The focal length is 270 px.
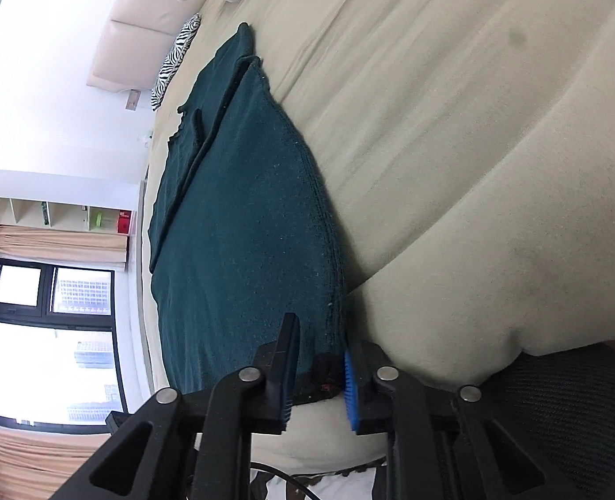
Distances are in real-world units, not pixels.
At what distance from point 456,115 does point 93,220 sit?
3089 mm

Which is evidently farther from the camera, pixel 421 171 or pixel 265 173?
pixel 265 173

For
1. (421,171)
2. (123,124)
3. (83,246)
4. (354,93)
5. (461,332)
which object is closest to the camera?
(461,332)

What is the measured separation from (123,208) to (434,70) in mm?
2749

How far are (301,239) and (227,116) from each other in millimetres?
227

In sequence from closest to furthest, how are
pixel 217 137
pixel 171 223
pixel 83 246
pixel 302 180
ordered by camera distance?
pixel 302 180 → pixel 217 137 → pixel 171 223 → pixel 83 246

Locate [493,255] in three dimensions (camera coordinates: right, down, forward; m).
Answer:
(0.067, 0.002, 0.083)

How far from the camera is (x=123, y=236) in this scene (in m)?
2.441

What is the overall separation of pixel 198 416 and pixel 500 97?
161mm

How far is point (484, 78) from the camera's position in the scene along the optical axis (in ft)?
0.279

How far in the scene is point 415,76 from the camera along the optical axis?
0.370 ft

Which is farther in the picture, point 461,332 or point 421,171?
point 421,171

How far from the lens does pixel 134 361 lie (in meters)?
2.068

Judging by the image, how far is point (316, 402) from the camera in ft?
0.474

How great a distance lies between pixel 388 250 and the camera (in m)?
0.123

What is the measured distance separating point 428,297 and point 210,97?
428mm

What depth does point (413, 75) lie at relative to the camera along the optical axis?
11.4 cm

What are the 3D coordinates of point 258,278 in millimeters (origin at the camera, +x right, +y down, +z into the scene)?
(-36, 21, 198)

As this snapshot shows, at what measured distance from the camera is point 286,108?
19.9 cm

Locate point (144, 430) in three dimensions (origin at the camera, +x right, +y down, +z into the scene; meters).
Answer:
(-0.047, 0.051, 0.055)

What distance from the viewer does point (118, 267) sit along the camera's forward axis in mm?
2452

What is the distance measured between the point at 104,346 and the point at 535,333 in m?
3.039
